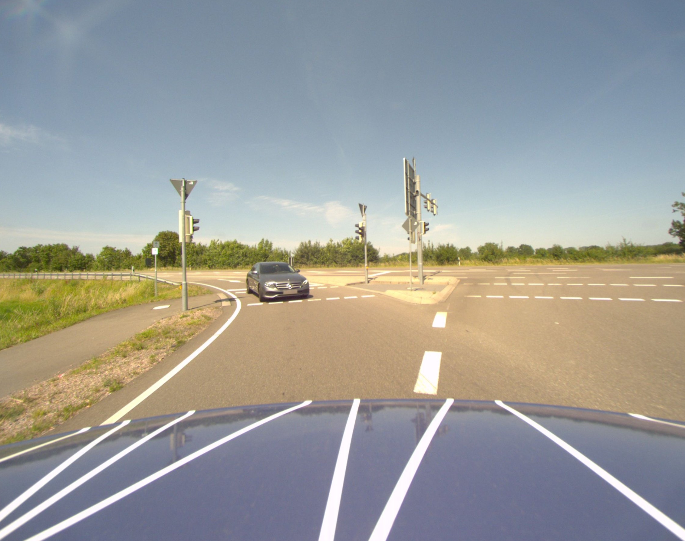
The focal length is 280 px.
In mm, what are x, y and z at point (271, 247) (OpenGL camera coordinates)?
(-13495, 4401, -53667)

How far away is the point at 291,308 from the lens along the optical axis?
31.5 feet

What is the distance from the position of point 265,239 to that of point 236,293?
139 ft

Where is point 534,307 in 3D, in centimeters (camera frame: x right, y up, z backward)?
(543, -105, -754)

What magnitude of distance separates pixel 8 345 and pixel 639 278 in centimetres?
2361

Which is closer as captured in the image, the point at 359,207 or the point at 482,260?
the point at 359,207

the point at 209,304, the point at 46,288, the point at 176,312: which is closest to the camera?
the point at 176,312

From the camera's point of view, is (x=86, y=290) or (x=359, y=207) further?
(x=86, y=290)

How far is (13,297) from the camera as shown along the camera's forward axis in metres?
27.9

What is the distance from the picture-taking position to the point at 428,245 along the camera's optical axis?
131 ft

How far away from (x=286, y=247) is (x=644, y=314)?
163 ft

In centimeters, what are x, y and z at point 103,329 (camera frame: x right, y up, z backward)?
(-687, -169, -840)

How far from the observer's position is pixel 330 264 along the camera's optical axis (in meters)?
44.0

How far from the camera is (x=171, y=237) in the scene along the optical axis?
213 ft

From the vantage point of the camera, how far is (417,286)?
13872 mm

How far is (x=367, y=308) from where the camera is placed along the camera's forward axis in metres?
8.85

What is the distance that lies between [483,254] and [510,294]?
27455mm

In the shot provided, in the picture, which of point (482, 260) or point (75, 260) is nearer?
point (482, 260)

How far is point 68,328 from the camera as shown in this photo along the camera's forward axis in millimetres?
8755

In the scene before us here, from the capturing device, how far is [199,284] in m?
19.7

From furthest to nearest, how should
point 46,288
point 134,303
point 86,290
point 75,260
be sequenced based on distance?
1. point 75,260
2. point 46,288
3. point 86,290
4. point 134,303

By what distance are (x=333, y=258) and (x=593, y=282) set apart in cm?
3430

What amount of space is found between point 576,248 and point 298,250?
3857 cm
